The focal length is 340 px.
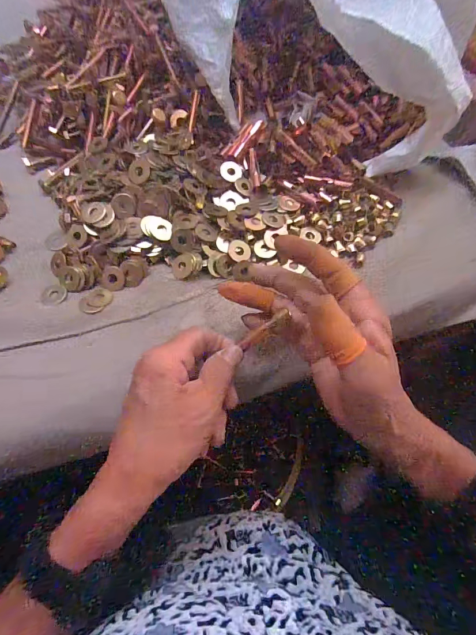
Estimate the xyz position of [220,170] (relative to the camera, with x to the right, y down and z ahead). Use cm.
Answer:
(-1.7, -14.0, 32.8)

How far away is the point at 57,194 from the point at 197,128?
150 millimetres

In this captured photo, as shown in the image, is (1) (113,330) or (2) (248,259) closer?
(1) (113,330)

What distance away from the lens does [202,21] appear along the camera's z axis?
31.1 cm

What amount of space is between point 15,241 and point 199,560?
31.9 cm

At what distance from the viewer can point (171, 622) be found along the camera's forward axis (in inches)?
7.74

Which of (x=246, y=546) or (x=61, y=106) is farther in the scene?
(x=61, y=106)

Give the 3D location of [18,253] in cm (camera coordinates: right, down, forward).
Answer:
(-19.9, -5.8, 31.2)

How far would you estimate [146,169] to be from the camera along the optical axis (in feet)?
1.006

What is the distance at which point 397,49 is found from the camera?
275mm

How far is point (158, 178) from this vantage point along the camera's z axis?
1.007 ft

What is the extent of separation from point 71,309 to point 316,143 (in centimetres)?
27.2

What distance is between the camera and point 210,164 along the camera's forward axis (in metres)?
0.328

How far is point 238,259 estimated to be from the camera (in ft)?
1.007

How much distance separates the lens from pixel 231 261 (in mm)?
308

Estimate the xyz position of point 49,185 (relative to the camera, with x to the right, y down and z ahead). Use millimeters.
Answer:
(-187, -131, 341)

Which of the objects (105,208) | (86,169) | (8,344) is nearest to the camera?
(8,344)

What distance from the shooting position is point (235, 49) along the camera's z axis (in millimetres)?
370

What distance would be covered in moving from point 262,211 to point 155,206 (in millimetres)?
96

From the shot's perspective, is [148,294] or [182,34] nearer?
[148,294]

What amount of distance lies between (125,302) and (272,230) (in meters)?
0.145

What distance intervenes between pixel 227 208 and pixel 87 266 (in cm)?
13.5

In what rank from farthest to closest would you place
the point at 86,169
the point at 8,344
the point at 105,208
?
the point at 86,169 > the point at 105,208 > the point at 8,344
